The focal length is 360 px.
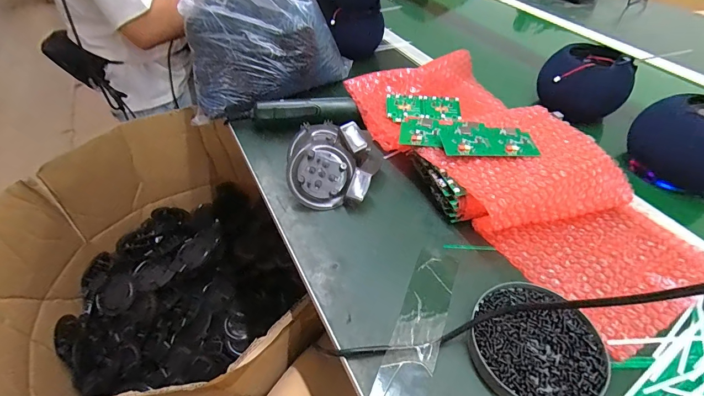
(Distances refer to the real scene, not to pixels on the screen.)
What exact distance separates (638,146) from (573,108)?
0.12 m

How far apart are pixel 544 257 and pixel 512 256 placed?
3.5 cm

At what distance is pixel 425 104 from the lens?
56.8cm

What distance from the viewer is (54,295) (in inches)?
29.71

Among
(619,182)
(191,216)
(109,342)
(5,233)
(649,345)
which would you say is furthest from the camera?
(191,216)

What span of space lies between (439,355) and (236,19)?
0.55 m

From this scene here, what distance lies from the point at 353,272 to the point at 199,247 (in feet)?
2.13

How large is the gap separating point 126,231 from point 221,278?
0.841 ft

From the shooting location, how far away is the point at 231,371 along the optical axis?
16.62 inches

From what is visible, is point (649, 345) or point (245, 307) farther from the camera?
point (245, 307)

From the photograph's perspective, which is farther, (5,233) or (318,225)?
(5,233)

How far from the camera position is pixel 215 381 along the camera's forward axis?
0.41 metres

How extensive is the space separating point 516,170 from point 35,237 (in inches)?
34.10

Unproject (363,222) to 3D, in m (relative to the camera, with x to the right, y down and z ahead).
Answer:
(0.015, 0.030, 0.450)

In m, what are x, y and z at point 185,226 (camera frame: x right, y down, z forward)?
(-0.429, 0.074, 0.921)

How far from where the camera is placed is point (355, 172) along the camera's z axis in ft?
1.50

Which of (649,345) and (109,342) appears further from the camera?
(109,342)

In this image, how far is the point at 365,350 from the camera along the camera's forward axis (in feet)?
1.09

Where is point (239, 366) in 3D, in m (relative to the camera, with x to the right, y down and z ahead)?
(-0.133, 0.199, 0.424)

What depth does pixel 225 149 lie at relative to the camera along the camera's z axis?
89.4 centimetres

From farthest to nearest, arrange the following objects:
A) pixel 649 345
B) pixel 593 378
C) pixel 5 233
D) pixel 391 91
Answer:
pixel 5 233 > pixel 391 91 > pixel 649 345 > pixel 593 378

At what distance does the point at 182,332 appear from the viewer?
836 mm

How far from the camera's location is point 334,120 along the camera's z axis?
551mm
